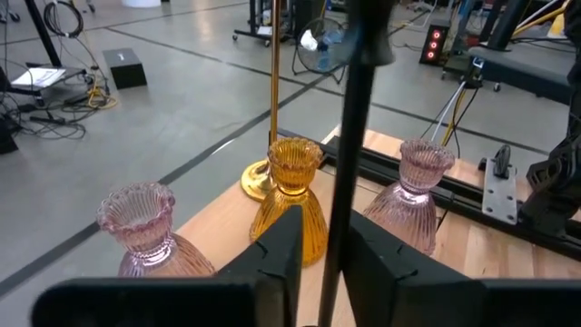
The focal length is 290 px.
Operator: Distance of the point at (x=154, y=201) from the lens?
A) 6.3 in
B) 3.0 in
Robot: A
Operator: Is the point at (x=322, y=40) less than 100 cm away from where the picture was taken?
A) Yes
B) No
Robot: B
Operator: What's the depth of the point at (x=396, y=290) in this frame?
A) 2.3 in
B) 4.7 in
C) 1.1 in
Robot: A
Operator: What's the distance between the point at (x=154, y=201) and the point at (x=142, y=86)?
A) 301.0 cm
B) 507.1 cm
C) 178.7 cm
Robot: A
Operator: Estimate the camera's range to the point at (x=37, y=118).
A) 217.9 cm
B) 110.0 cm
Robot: A
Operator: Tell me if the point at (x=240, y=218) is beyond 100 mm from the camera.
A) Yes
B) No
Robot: A
